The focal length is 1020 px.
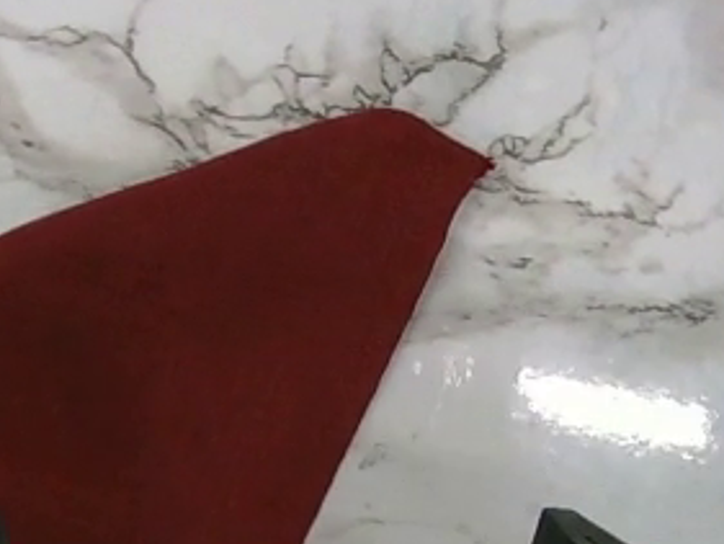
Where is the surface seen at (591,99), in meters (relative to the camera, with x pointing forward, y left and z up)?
(0.264, -0.057, 0.042)

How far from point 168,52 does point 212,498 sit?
0.381ft

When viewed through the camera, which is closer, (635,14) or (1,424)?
(1,424)

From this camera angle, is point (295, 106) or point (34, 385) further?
point (295, 106)

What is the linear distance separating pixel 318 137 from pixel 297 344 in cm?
5.2

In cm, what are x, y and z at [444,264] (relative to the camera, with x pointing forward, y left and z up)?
(26.3, -2.1, 0.2)

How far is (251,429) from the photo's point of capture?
26.1 centimetres

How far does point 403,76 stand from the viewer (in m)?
0.265

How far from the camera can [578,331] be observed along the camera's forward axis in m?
0.261

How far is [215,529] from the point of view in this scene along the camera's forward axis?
10.22 inches

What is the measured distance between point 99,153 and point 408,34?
0.280 feet

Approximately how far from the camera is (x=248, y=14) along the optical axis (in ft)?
0.878

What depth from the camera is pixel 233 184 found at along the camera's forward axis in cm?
25.0

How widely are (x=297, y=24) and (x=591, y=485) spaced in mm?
140

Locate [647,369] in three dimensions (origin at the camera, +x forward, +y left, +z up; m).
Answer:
(0.260, -0.073, -0.025)

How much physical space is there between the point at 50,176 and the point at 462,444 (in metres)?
0.129

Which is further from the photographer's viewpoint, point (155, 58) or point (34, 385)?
point (155, 58)

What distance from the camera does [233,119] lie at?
267mm

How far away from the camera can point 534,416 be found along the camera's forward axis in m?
0.261

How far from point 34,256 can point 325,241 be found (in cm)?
7.0

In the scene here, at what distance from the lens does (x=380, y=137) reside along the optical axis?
0.254 meters
